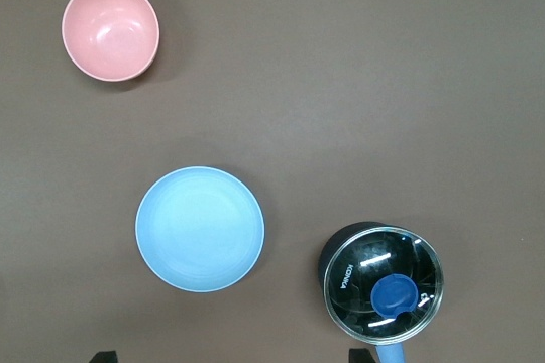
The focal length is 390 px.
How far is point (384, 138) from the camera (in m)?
0.613
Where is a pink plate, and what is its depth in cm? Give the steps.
Position in the image: (110, 24)
Edges: (62, 31), (158, 31)
Size in pixels = 158 − 62 = 96 px
Actual size ≈ 13.8 cm
Depth = focal length × actual size ÷ size in pixels = 390 × 13.8 ÷ 96 = 56.1 cm
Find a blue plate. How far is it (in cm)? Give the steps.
Position in the image: (200, 221)
Edges: (136, 229), (263, 229)
Size in pixels = 263 − 136 = 127 px
Actual size ≈ 19.9 cm
Depth = focal length × actual size ÷ size in pixels = 390 × 19.9 ÷ 127 = 61.1 cm
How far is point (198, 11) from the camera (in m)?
0.590
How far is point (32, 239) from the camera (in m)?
0.632
